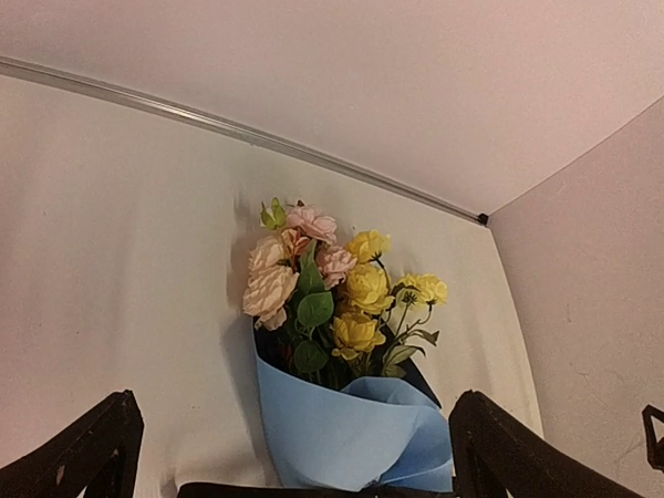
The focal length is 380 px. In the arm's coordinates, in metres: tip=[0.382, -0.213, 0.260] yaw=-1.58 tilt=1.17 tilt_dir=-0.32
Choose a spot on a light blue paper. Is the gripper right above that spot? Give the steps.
Light blue paper: at (374, 432)
Where the gripper would land: (129, 432)
Gap right in the picture ≈ 0.173 m
Gap up in the picture ≈ 0.011 m
Picture right, in the arm's axes = (cos(yaw), sin(yaw)) = (cos(-1.58), sin(-1.58)) = (-0.009, -1.000)
Picture up, in the arm's axes = (-sin(yaw), cos(yaw)) = (1.000, -0.009)
Move = gap right × picture right + gap up × picture up = 0.173 × (-0.009, -1.000) + 0.011 × (1.000, -0.009) = (0.009, -0.173) m
Target = tip + move = (0.382, -0.213) + (0.009, -0.173) = (0.391, -0.386) m
Length of the move = √(0.009² + (-0.173)²) = 0.173 m
Lined up (within 0.02 m)? 0.173 ≥ 0.02, so no
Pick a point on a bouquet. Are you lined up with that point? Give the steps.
Bouquet: at (350, 426)
Where the gripper would land: (129, 432)
Gap right in the picture ≈ 0.152 m
Gap up in the picture ≈ 0.016 m
Picture right, in the arm's axes = (cos(yaw), sin(yaw)) = (cos(-1.58), sin(-1.58)) = (-0.009, -1.000)
Picture up, in the arm's axes = (-sin(yaw), cos(yaw)) = (1.000, -0.009)
Move = gap right × picture right + gap up × picture up = 0.152 × (-0.009, -1.000) + 0.016 × (1.000, -0.009) = (0.015, -0.152) m
Target = tip + move = (0.382, -0.213) + (0.015, -0.152) = (0.397, -0.365) m
Length of the move = √(0.015² + (-0.152)²) = 0.153 m
Lined up (within 0.02 m)? 0.153 ≥ 0.02, so no
